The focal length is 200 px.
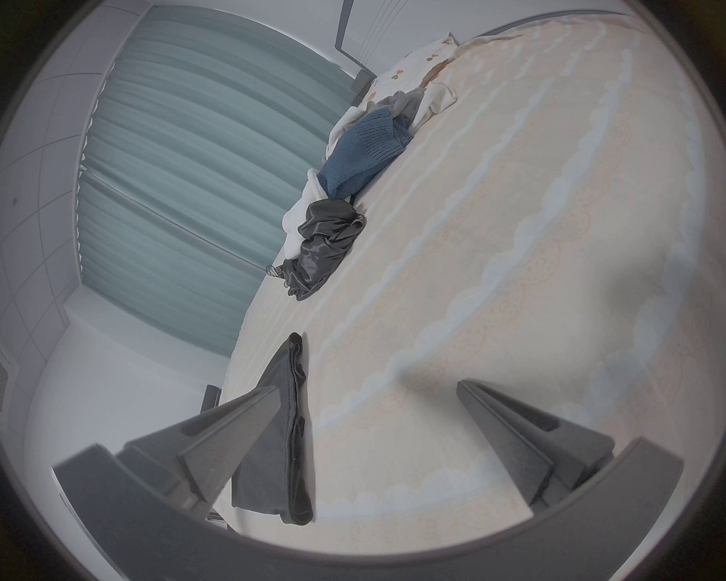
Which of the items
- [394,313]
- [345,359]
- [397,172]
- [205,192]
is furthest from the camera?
[205,192]

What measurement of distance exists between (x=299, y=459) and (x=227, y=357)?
2881 millimetres

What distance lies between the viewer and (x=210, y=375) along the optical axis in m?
1.995

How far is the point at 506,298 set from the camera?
0.086m

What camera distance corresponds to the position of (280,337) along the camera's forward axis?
0.373 m

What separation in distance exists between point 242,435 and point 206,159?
5.949 ft

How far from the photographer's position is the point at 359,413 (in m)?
0.131

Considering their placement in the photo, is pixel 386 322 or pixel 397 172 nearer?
pixel 386 322

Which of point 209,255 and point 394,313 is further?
point 209,255

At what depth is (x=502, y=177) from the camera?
112mm

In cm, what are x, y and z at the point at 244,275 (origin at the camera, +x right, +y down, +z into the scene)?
(-111.9, -14.5, 169.5)

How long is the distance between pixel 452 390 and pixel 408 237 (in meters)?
0.133

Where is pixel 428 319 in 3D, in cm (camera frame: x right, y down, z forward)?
(4.3, 1.8, 12.2)

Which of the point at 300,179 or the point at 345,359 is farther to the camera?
the point at 300,179

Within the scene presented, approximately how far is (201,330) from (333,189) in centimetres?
259.9

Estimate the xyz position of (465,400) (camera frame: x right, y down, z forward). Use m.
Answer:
(0.048, 0.050, 0.078)

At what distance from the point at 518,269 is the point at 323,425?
19.1 cm

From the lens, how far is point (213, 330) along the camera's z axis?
1.980 m

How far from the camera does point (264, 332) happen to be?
0.533 m

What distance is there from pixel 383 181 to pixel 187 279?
2.178 meters

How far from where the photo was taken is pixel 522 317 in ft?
0.249

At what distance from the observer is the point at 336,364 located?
18.2cm

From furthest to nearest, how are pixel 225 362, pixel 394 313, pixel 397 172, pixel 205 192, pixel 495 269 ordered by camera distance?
pixel 225 362 > pixel 205 192 > pixel 397 172 > pixel 394 313 > pixel 495 269
